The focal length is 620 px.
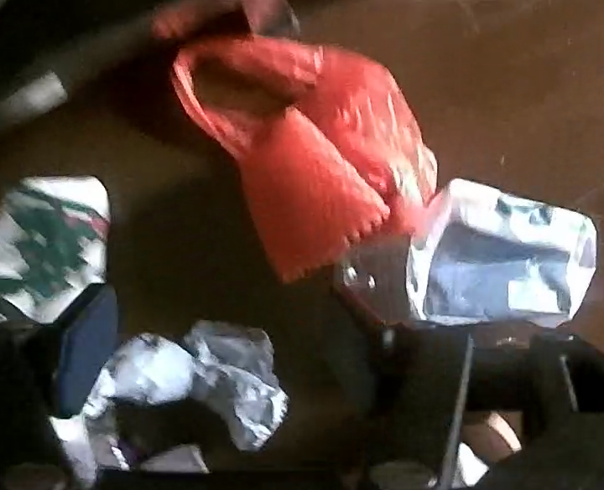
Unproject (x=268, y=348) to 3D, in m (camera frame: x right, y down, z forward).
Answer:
(-0.022, 0.070, 0.417)

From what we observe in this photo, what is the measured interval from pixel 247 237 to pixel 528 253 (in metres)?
0.188

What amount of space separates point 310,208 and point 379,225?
4.4 cm

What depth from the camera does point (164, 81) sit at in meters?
0.439

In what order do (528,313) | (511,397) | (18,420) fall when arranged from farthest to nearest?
(528,313)
(511,397)
(18,420)

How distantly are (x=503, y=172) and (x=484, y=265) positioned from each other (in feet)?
0.327

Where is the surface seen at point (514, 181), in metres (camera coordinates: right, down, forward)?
(0.150, -0.041, 0.422)

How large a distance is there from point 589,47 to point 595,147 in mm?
76

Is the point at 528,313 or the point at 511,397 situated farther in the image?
the point at 528,313

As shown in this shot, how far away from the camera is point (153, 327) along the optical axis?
0.430 m

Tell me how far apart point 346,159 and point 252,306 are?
0.120 metres

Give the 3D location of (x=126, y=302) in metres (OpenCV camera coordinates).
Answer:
(-0.124, 0.043, 0.432)

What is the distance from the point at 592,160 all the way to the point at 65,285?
0.377 m

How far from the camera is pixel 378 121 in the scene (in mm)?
386

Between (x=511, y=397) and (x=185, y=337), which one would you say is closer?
(x=511, y=397)

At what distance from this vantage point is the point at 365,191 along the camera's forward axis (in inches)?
14.57

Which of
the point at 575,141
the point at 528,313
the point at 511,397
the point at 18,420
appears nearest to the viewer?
the point at 18,420

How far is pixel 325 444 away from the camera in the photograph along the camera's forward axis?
0.416 m

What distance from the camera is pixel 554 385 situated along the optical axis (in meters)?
0.080

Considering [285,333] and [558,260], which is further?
[285,333]

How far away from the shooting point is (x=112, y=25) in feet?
1.099

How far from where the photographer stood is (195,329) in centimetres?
42.6

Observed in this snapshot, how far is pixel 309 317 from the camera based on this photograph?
1.389ft
